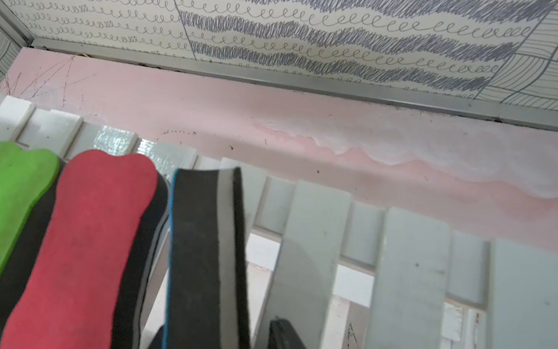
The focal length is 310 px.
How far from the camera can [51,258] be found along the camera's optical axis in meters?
0.09

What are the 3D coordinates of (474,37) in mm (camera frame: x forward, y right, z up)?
(386, 209, 142)

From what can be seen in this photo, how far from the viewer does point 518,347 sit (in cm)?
10.4

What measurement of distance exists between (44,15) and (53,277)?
0.62 metres

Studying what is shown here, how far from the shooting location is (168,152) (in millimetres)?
127

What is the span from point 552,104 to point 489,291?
45.4 cm

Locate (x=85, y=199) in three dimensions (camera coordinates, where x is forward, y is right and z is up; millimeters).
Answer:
(101, -69, -8)

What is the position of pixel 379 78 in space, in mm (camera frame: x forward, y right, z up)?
(474, 135, 127)

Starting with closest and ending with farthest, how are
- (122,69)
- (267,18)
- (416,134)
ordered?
(267,18), (416,134), (122,69)

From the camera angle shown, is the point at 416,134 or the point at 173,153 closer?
the point at 173,153

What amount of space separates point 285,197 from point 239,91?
0.38 m

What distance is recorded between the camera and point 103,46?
53.3 cm

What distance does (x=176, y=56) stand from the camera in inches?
20.48

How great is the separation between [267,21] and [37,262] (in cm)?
39.5

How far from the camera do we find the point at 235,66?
505 millimetres

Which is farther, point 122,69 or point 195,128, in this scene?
point 122,69

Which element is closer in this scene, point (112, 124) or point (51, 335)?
point (51, 335)

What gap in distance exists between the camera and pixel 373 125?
17.58 inches

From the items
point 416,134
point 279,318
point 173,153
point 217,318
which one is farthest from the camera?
point 416,134

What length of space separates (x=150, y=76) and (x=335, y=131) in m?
0.31

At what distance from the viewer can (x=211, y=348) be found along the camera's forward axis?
69 millimetres

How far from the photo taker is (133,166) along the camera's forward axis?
0.11 m

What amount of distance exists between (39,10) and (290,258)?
64.5 centimetres
